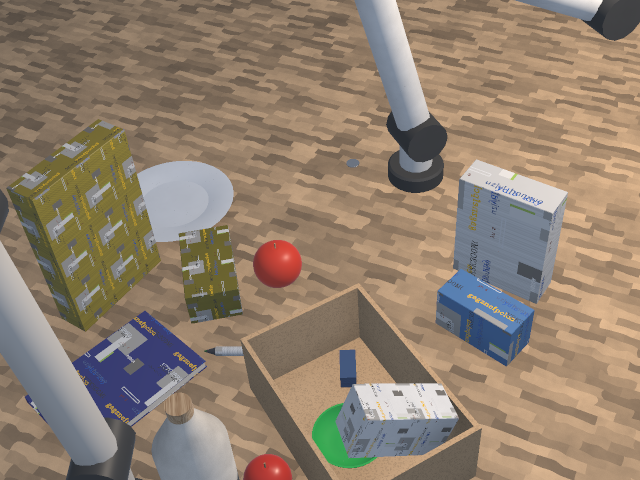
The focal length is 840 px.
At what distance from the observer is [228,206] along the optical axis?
157.1cm

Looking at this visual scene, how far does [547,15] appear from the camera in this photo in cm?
201.1

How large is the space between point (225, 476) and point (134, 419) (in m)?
0.336

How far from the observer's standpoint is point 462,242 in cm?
138.6

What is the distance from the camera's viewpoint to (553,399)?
1.242 m

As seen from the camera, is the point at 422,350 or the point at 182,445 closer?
the point at 182,445

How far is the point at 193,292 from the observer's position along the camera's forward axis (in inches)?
53.26

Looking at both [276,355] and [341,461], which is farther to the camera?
[276,355]

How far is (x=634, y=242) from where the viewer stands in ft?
4.789

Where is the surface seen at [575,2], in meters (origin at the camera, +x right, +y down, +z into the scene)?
(0.407, -0.378, 1.338)

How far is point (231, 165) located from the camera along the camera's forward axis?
1680 millimetres

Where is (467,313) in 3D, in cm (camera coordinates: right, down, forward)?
(22.5, 11.2, 128.1)

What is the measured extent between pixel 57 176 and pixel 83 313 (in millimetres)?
258

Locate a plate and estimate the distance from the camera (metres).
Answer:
(184, 197), 1.613 metres

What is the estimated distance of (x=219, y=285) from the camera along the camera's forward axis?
1.360 meters

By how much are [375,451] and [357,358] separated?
24.9 centimetres

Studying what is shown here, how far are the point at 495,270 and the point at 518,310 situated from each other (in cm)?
13.0

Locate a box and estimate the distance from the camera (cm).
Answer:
(87, 222), 130.0 cm
